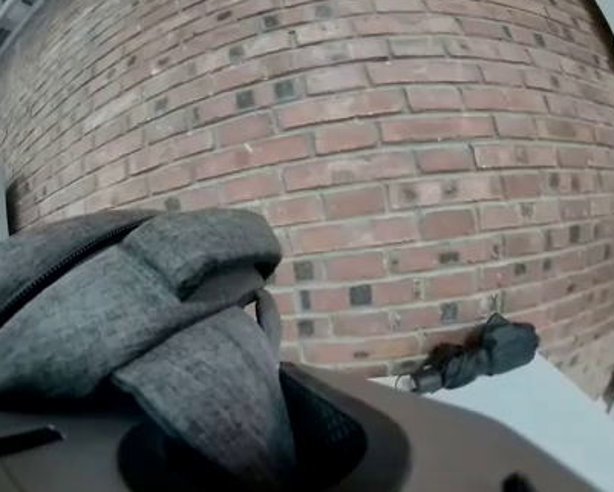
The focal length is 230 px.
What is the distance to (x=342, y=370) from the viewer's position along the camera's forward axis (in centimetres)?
45.5

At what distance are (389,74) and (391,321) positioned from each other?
46.8 cm

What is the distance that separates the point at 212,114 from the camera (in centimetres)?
40.8

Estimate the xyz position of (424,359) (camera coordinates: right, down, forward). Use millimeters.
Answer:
(252, 232, 439)

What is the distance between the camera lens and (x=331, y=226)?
1.382ft

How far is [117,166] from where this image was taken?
436 millimetres

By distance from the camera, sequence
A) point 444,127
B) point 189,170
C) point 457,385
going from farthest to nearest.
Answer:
point 189,170 > point 444,127 > point 457,385

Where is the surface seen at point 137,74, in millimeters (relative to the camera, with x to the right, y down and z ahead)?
(-403, -436, 402)

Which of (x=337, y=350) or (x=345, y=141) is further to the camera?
(x=337, y=350)

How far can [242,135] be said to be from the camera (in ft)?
1.346

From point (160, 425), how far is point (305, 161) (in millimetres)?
421

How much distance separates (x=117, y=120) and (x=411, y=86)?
2.187 feet

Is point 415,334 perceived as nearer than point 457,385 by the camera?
No

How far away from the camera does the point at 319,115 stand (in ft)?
1.301

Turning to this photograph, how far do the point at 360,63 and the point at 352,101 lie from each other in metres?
0.085

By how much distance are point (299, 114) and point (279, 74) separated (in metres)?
0.097

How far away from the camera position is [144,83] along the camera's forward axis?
1.329 feet

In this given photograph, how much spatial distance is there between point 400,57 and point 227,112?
0.356 m

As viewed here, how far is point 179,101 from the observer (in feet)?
1.337

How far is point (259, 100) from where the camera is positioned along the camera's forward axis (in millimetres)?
399

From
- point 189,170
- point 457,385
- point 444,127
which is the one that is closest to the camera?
point 457,385

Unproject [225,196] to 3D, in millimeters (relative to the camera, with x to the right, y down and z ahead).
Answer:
(-157, -97, 428)
